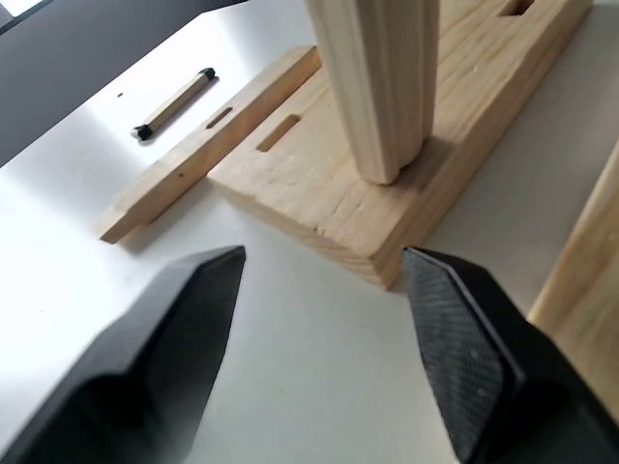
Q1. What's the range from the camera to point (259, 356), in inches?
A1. 5.2

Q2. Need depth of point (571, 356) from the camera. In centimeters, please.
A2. 7.5

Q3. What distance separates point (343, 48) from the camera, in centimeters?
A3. 8.6

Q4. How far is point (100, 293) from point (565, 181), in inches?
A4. 10.8

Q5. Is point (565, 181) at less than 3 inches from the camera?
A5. no

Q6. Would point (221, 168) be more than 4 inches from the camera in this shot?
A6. yes

